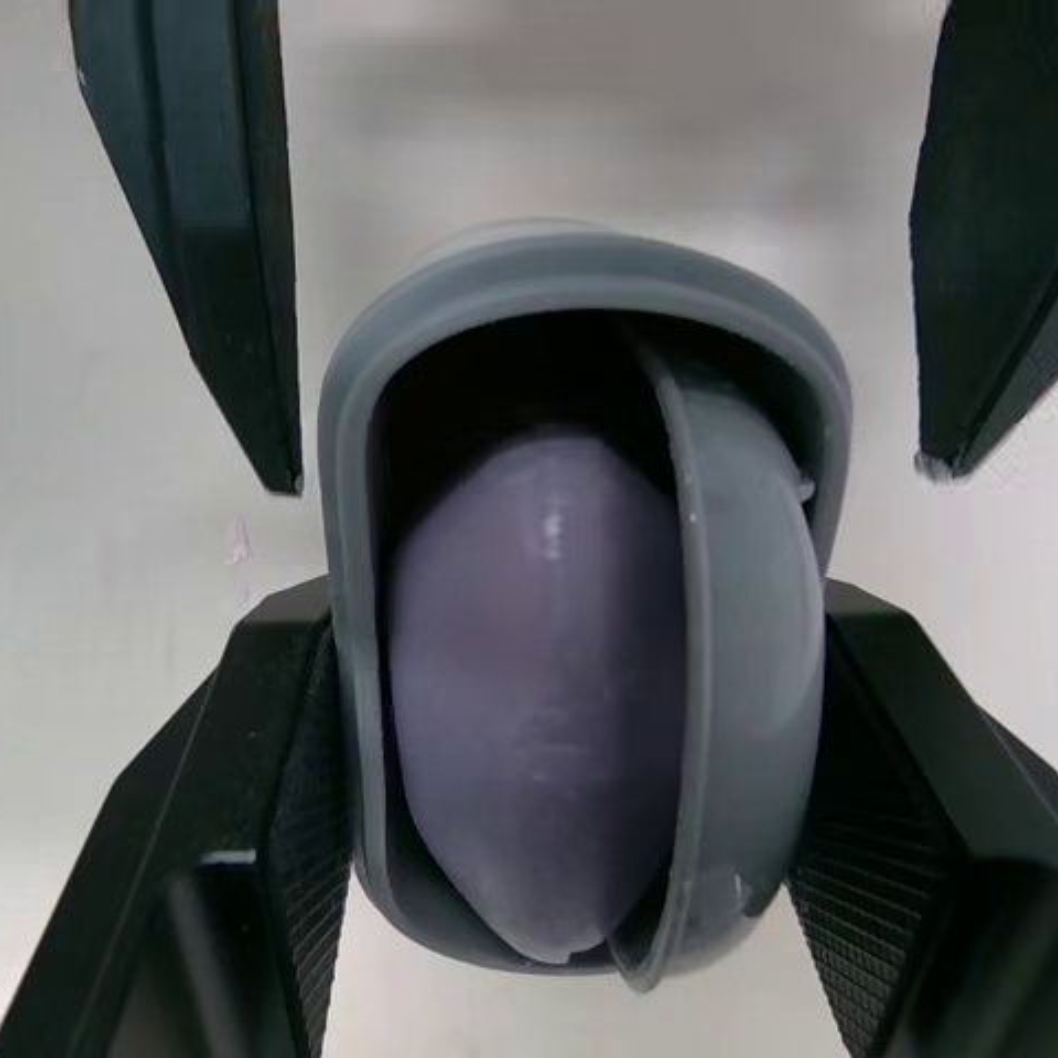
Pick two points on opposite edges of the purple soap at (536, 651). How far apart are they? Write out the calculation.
Real size ≈ 4.1 cm
Endpoints: (536, 435), (536, 959)
Size in pixels = 959 - 435 = 524 px
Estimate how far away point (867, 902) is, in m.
0.063
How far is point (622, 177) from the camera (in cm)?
13.0
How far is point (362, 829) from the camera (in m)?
0.071
